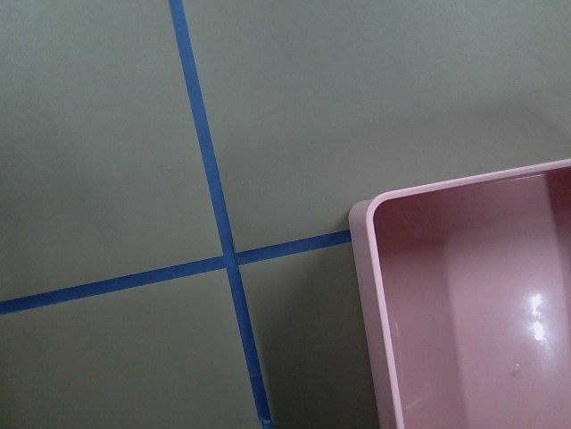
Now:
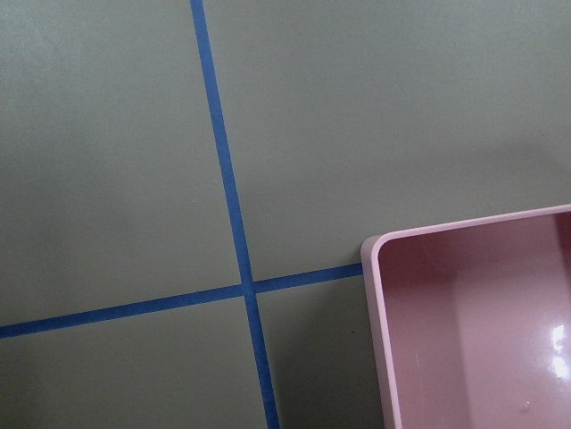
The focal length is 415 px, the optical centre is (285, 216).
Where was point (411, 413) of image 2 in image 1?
[402, 381]
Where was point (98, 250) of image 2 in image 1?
[64, 224]
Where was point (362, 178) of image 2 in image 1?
[349, 139]
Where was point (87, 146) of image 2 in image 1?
[46, 108]
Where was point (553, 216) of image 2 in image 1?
[546, 173]
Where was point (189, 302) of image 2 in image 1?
[167, 277]
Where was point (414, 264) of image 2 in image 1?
[404, 230]
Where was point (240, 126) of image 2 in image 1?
[216, 84]
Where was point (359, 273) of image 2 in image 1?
[347, 240]
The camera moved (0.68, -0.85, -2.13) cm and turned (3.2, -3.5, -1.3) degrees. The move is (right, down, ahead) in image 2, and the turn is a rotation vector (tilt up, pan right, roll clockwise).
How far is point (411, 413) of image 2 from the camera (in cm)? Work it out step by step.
In image 1: (402, 381)
Lens distortion: small
With the camera's turn undone = (402, 381) rotated by (-3.2, 3.5, 1.3) degrees = (429, 415)
Disparity in x = 429 - 411 = 18 px
Pixels from centre = 429 - 285 = 144 px
Depth = (focal length · move right - pixels from centre · move ahead) / disparity = (415 · 0.68 - 144 · (-2.13)) / 18 = (282.2 - (-306.72)) / 18 = 588.92 / 18 = 32.7 cm
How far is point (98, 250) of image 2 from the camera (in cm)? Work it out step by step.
In image 1: (64, 224)
Lens distortion: small
With the camera's turn undone = (64, 224) rotated by (-3.2, 3.5, 1.3) degrees = (95, 242)
Disparity in y = 242 - 250 = -8 px, too small to triangulate
Depth by eye ≈ 34.5 cm
